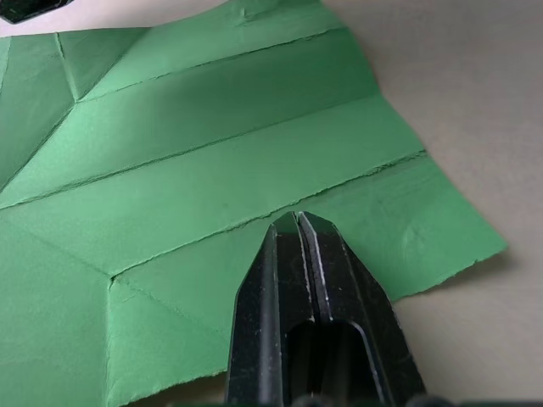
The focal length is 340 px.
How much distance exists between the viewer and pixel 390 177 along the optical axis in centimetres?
11.0

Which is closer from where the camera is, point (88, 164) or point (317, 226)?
point (317, 226)

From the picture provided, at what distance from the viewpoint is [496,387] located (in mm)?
83

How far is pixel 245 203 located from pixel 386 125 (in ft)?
0.196

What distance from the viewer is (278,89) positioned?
0.134 metres

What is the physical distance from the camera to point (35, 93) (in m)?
0.139

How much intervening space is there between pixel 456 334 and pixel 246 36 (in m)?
0.145

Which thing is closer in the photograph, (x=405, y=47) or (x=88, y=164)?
(x=88, y=164)

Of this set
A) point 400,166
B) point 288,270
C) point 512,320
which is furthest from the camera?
point 400,166

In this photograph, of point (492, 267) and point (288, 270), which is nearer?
point (288, 270)

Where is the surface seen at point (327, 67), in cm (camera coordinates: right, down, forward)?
(2.3, -5.6, 13.9)

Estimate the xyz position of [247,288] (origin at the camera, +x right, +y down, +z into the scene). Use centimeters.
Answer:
(-0.5, 1.7, 6.5)

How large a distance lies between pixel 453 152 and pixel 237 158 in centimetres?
7.6

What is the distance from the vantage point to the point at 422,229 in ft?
0.329

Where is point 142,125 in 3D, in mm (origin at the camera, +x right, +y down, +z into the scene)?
(-50, -30, 130)

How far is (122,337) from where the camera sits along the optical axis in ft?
0.288

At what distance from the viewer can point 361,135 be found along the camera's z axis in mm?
120

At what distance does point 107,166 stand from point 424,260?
111mm

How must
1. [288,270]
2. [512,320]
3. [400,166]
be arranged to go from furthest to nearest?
[400,166] > [512,320] > [288,270]

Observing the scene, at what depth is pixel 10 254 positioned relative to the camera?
10.1 centimetres

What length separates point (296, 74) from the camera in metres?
0.138

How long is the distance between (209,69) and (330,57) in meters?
0.053

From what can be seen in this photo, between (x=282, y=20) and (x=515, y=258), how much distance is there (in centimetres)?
13.9
